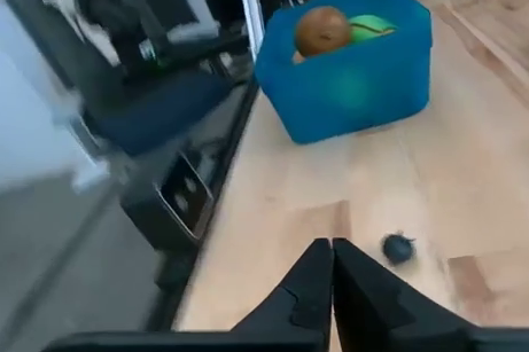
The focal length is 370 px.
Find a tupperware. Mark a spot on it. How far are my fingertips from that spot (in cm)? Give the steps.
Where the fingertips would meet: pixel (334, 252), depth ≈ 10.9 cm
Tupperware: pixel (343, 62), depth ≈ 24.7 cm
Forward = object depth - fingertip depth = 24.7 - 10.9 = 13.8 cm
Right of the fingertips ≈ 2.0 cm
Down from the fingertips ≈ -10.3 cm
Straight-line distance = sqrt(forward^2 + right^2 + down^2) = sqrt(13.8^2 + 2.0^2 + (-10.3)^2) = 17.3 cm
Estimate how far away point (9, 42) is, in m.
2.303
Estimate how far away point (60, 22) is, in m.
1.447
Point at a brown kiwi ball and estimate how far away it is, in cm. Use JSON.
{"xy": [323, 31], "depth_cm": 31.4}
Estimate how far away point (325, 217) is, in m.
0.224
